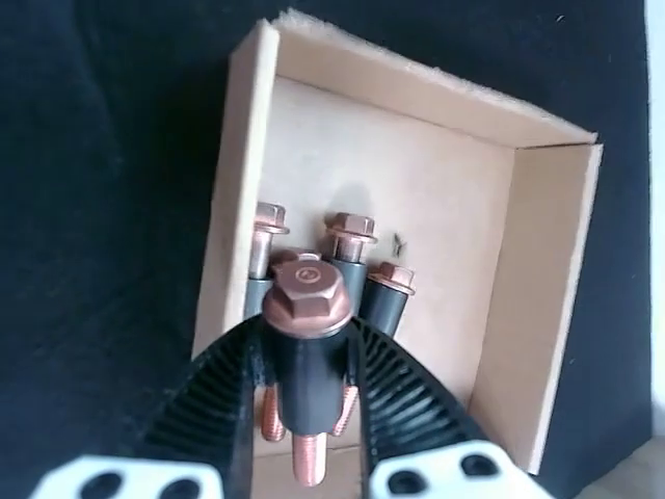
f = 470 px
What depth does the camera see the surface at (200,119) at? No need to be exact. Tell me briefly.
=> Roughly 19cm from the viewpoint.
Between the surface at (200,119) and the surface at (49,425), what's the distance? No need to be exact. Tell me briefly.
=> roughly 13cm
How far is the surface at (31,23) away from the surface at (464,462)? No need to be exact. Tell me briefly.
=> Best guess: 18cm.
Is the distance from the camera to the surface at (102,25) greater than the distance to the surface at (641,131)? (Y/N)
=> N
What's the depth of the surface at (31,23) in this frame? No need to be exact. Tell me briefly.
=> Roughly 15cm from the viewpoint.
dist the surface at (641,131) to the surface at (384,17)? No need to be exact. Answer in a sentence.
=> I get 22cm.
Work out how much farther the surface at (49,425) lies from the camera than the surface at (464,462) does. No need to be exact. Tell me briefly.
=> Looks like 9cm.
